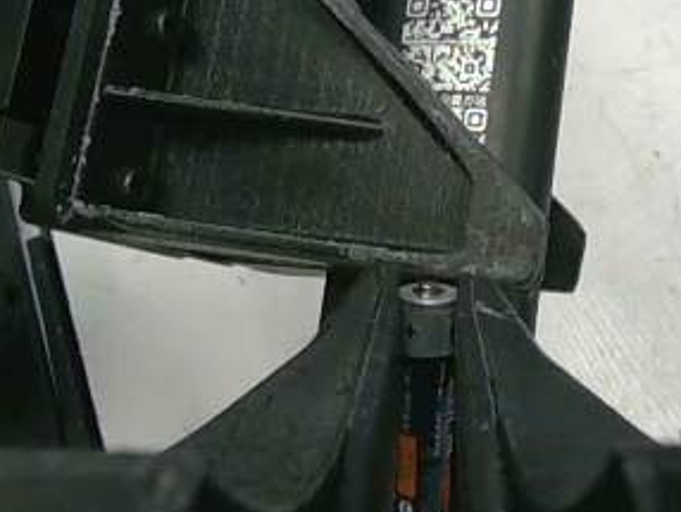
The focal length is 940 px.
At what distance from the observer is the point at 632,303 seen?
37.9 cm

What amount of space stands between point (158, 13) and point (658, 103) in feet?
0.995

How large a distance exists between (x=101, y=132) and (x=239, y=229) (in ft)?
0.097

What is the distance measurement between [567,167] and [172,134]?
27.5cm

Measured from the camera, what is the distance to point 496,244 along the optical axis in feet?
0.487

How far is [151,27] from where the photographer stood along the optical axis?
0.561 ft

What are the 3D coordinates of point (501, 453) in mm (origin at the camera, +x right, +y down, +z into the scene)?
(14, 17, 81)

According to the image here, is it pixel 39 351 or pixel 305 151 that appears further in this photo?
pixel 39 351

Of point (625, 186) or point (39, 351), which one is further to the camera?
point (39, 351)

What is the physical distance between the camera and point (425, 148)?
154 mm

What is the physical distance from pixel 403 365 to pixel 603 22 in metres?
0.354

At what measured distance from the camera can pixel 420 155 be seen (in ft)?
0.504

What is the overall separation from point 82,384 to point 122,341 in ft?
0.081

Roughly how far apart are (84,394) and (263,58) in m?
0.292

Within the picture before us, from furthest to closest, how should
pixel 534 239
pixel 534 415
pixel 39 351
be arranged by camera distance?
pixel 39 351 → pixel 534 239 → pixel 534 415

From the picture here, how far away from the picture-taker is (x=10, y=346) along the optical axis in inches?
17.00

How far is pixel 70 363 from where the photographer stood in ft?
1.418

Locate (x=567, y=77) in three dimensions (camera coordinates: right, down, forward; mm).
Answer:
(108, -85, 433)

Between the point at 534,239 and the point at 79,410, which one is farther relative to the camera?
the point at 79,410

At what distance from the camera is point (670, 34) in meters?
0.430

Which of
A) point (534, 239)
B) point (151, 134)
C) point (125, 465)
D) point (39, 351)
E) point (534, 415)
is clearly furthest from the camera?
point (39, 351)

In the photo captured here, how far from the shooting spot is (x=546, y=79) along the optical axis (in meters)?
0.161

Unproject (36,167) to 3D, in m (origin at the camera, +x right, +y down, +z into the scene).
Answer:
(-0.052, -0.016, 0.168)
